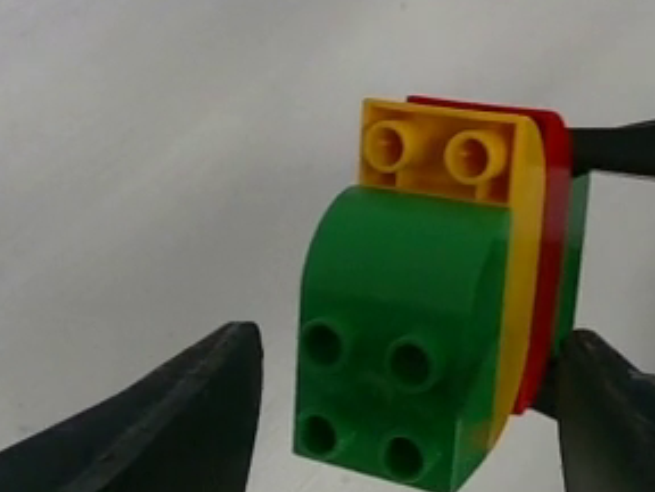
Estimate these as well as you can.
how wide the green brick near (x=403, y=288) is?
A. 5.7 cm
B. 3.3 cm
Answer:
B. 3.3 cm
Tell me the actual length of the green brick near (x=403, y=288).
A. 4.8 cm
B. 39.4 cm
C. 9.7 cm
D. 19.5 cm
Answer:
A. 4.8 cm
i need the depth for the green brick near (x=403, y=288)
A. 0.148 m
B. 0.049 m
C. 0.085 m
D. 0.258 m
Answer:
A. 0.148 m
